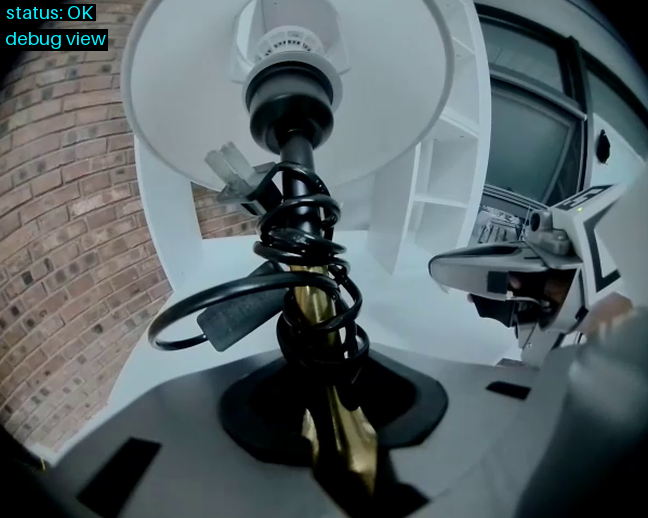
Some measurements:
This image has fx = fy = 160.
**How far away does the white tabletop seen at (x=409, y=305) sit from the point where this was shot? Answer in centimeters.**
39.5 centimeters.

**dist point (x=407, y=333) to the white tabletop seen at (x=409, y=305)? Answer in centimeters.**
9.4 centimeters.

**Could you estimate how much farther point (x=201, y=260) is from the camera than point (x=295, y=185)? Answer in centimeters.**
47.8 centimeters.

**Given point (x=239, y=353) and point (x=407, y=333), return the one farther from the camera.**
Point (x=407, y=333).

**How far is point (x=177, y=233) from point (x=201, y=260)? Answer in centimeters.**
17.0 centimeters.

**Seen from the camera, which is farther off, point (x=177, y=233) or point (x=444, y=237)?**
Point (x=444, y=237).

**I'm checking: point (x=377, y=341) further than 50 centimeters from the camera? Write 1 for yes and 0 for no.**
0

